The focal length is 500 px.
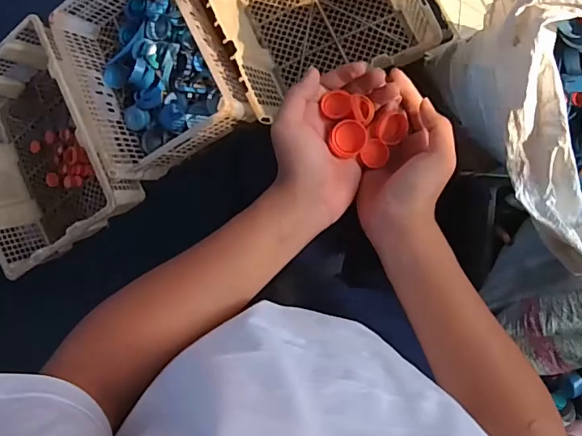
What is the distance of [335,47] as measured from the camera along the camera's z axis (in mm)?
963

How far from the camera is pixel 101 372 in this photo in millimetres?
338

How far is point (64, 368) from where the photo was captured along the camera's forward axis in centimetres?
34.0

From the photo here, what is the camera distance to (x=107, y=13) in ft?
3.21

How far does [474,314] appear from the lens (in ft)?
1.26

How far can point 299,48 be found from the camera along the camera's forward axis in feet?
3.20

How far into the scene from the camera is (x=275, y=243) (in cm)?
40.1

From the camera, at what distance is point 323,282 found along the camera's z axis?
1.784 ft

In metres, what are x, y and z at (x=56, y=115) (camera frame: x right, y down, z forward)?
(-0.554, -0.245, 1.069)

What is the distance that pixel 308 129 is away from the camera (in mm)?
415

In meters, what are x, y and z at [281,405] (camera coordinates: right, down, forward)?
(-0.005, 0.107, 0.269)

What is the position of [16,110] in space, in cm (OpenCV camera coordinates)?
(-69.1, -27.5, 110.0)
